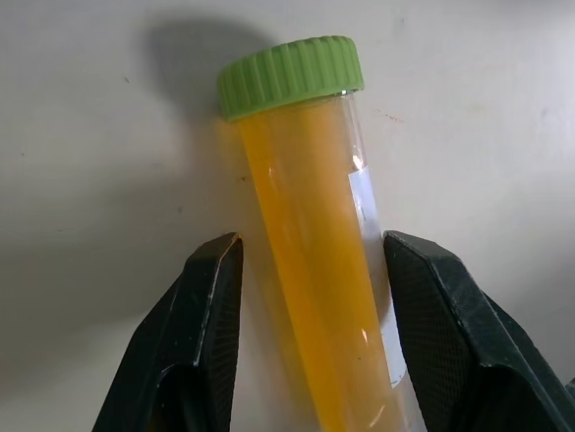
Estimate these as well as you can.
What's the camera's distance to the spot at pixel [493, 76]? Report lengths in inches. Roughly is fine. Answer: Around 6 inches.
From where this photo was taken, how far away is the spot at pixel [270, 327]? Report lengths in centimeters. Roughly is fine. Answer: Looks like 11 centimeters.
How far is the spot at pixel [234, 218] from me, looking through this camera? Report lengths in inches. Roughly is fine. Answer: Looks like 4 inches.
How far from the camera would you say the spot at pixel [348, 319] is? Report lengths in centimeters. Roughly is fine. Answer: 10 centimeters, roughly.
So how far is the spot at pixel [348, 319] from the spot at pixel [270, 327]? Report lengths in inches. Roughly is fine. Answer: It comes to 1 inch.
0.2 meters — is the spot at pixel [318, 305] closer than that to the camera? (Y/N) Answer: Y
